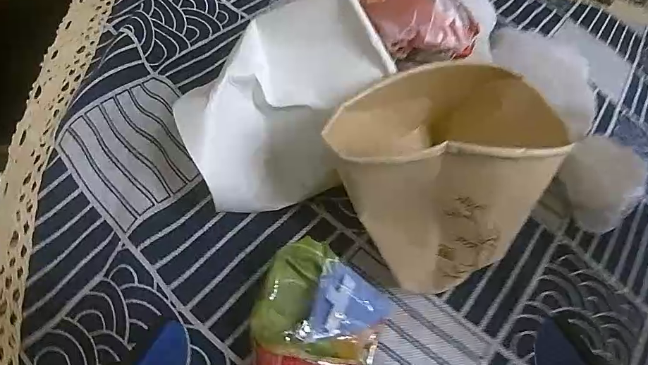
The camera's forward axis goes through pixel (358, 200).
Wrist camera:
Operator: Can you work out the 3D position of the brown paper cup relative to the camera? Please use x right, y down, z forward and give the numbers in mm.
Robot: (27, -6, 137)
